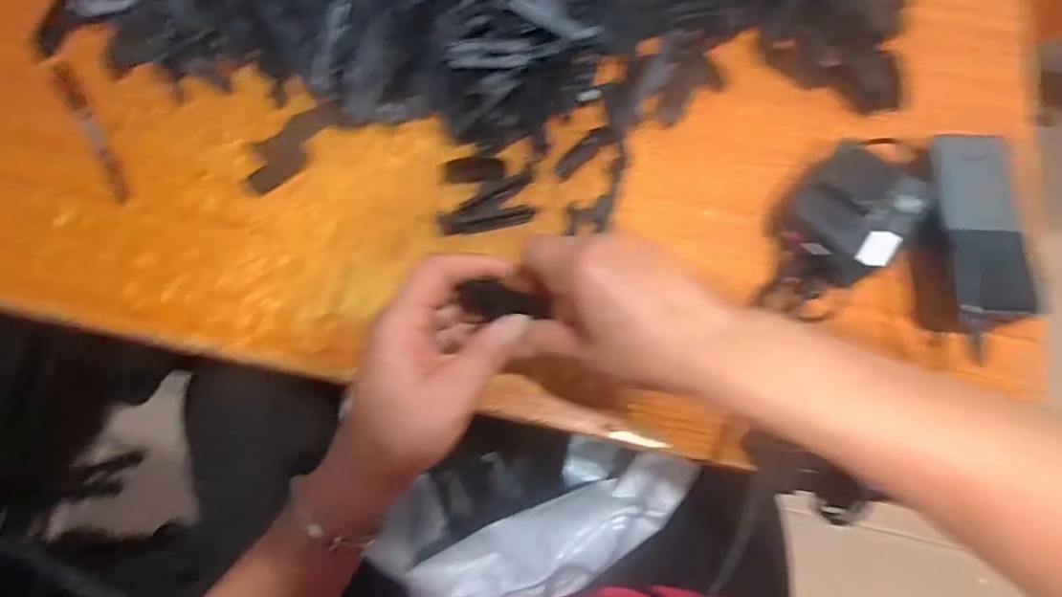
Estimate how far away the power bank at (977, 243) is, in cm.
39.4
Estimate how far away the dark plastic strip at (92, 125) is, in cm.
44.9
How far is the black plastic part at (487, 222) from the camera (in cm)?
41.8
